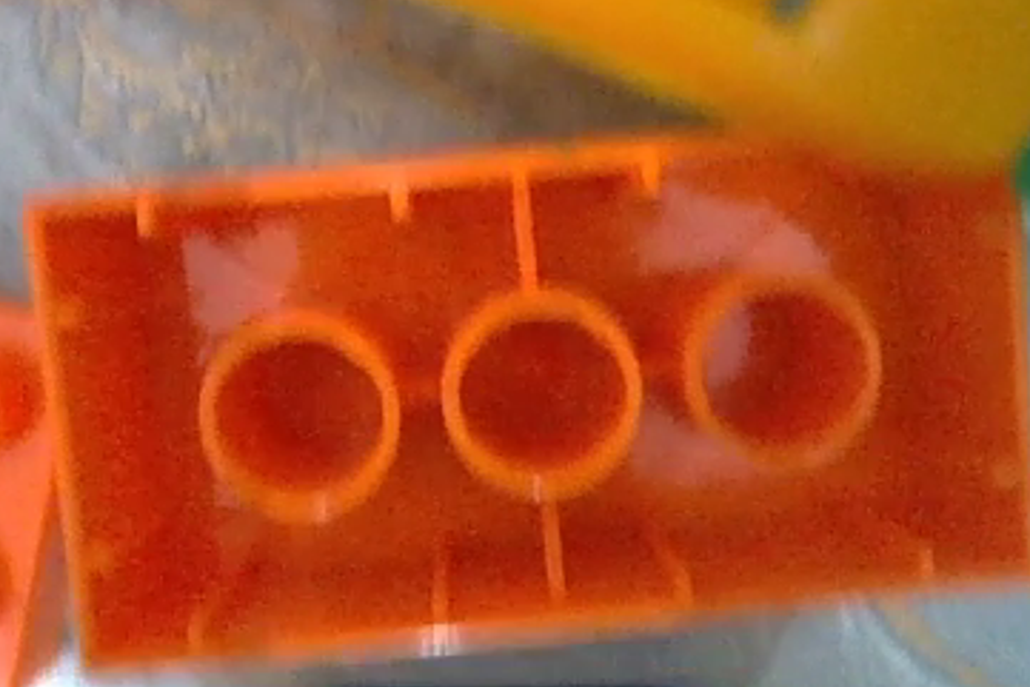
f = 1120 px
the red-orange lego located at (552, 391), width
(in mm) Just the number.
31
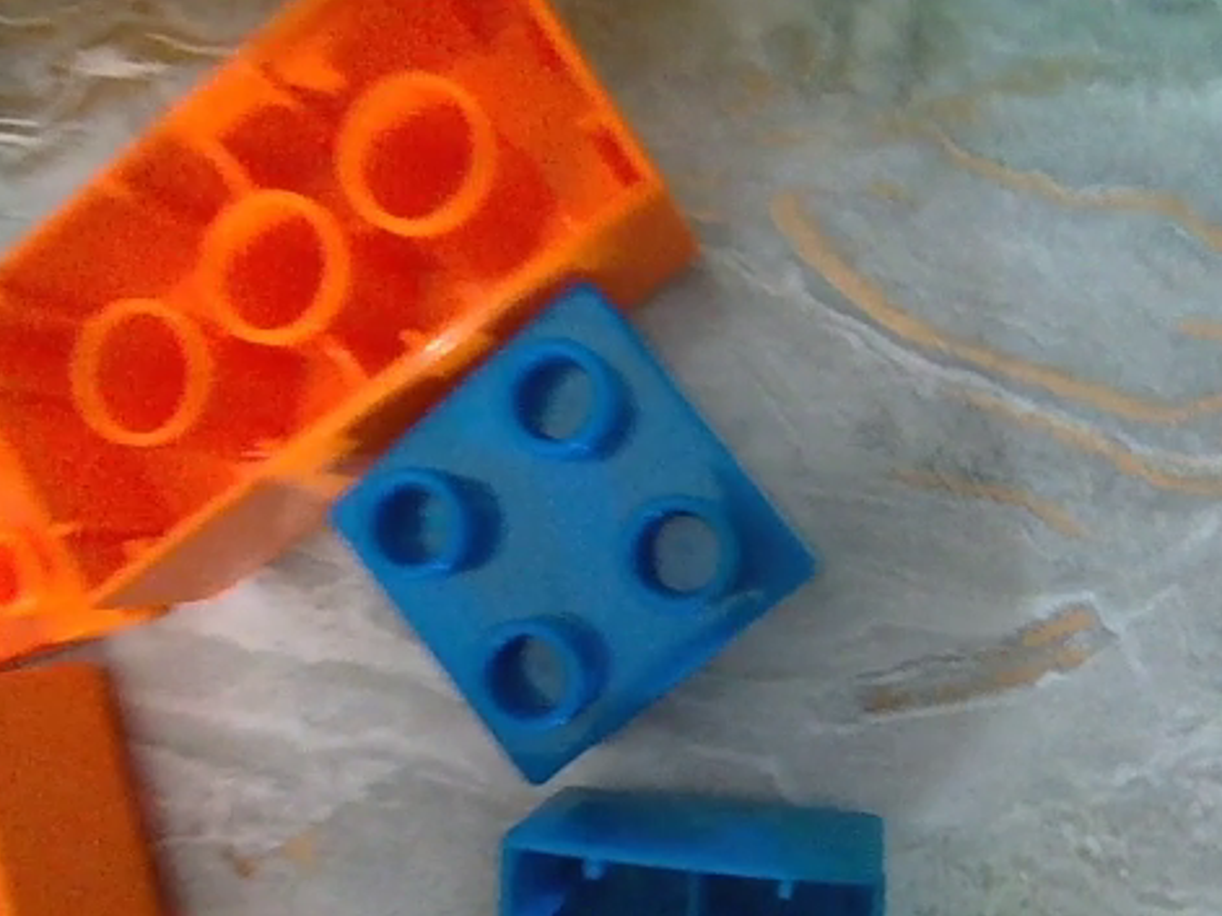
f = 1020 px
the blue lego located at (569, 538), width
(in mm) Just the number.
31
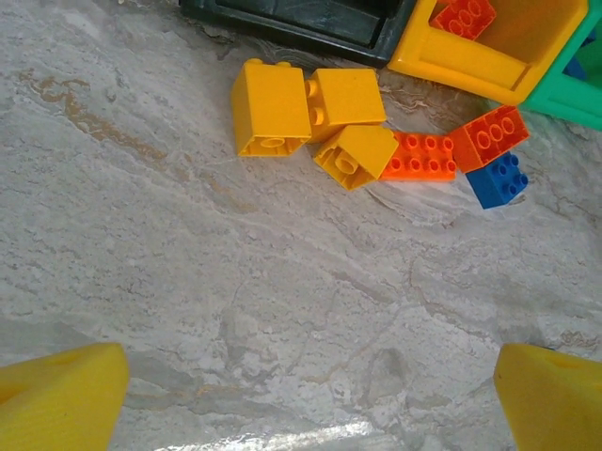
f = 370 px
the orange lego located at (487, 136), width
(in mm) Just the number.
31
